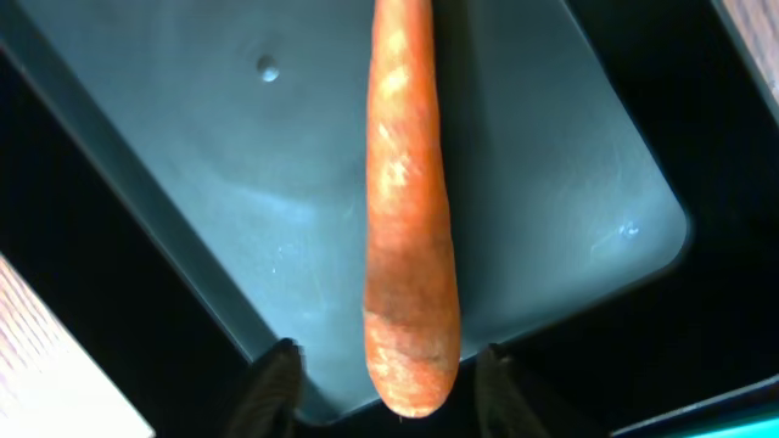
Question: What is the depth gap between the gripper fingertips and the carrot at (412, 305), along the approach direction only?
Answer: 0.018 m

